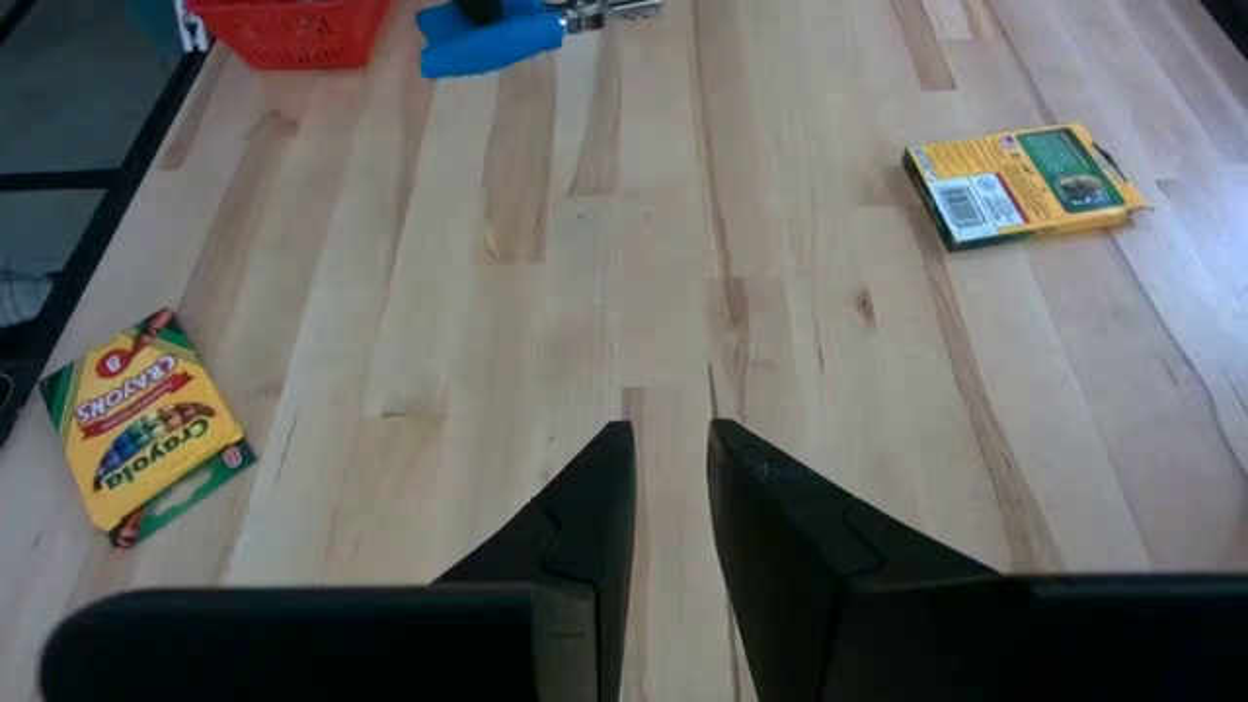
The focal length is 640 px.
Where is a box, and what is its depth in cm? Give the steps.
Pixel: (1016, 186)
Edge pixels: (924, 200), (1119, 170)
Size in the image = sqrt((1119 - 924)**2 + (200 - 170)**2) = 197 px
True size ~ 11.4 cm
Distance = focal length * true size / size in the image = 640 * 11.4 / 197 = 37.0 cm
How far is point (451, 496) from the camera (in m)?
0.299
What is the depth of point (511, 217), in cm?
38.4
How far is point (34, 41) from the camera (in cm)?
202.3
